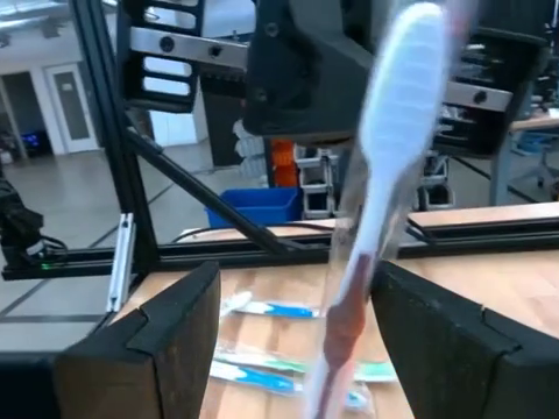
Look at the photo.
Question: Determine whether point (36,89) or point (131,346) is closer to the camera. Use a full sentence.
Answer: Depth-wise, of point (36,89) and point (131,346), the nearer is point (131,346).

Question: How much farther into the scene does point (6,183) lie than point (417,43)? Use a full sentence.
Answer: Behind point (417,43), at a greater camera distance, sits point (6,183), by 20.4 inches.

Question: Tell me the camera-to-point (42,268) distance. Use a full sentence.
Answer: The distance between the lens and point (42,268) is 24.8 inches.

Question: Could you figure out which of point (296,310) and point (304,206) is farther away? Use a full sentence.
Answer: In this photo, of point (296,310) and point (304,206), the more distant one is point (304,206).

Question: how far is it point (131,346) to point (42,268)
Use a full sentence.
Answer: distance from point (131,346) to point (42,268) is roughly 27.4 inches

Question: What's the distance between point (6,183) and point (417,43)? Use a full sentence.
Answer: A string stretched from point (6,183) to point (417,43) would measure 28.2 inches.

